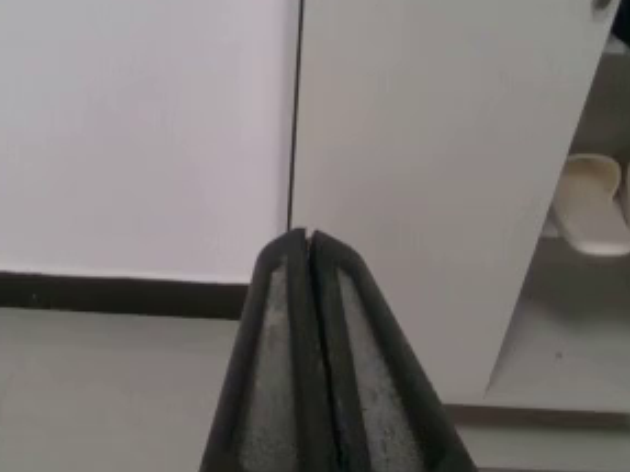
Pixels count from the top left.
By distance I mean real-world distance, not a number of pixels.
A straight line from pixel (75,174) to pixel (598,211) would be 65.8 cm long.
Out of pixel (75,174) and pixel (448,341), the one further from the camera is pixel (75,174).
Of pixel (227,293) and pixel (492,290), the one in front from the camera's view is pixel (492,290).
